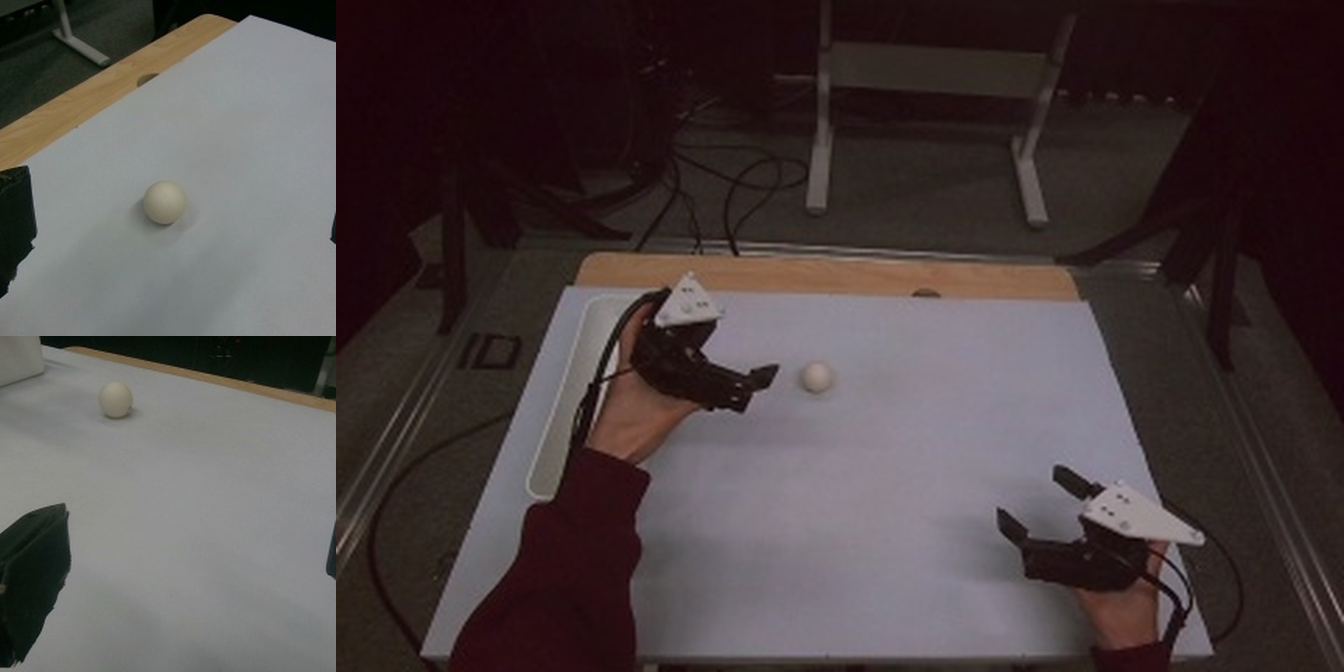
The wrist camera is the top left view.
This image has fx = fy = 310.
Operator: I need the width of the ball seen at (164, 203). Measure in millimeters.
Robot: 42 mm
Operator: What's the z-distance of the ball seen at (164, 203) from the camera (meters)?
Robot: 0.271 m
